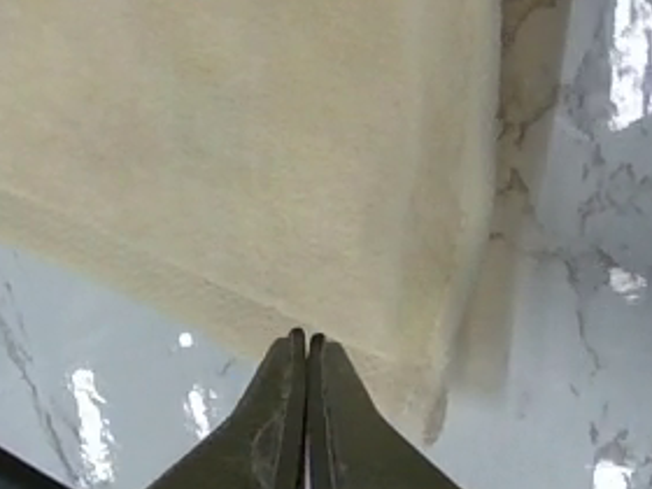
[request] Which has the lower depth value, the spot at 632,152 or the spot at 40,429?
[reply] the spot at 632,152
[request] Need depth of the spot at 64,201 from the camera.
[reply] 23.9 cm
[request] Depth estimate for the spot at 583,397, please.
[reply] 16.7 cm
